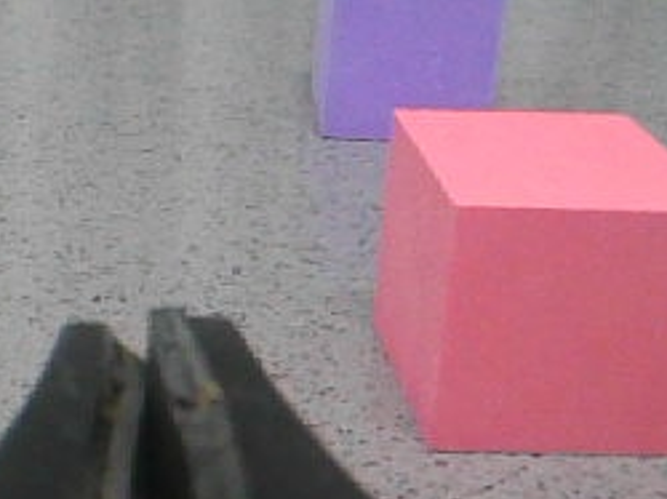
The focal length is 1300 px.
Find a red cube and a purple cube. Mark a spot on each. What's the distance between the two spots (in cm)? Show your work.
Red cube: pixel (556, 249), depth ≈ 27.5 cm
Purple cube: pixel (409, 20), depth ≈ 46.4 cm
Offset across the image ≈ 6.2 cm
Depth offset = 46.4 − 27.5 = 18.9 cm
Straight-line distance = √(offset across the image² + depth offset²) = √(6.2² + 18.9²) = 19.9 cm
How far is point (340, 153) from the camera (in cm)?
46.5
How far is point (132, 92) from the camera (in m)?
0.521
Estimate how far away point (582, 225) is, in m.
0.273
